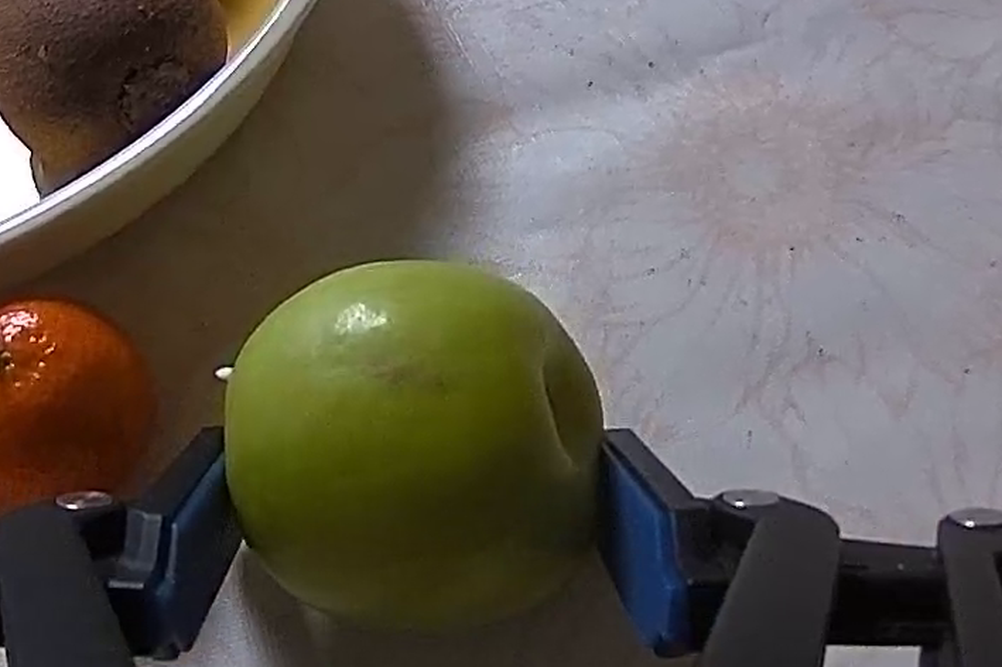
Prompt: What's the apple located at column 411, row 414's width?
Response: 4.4 cm

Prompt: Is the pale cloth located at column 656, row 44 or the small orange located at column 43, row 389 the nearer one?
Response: The small orange

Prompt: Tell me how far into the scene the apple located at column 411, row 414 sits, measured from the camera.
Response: 11.1 cm

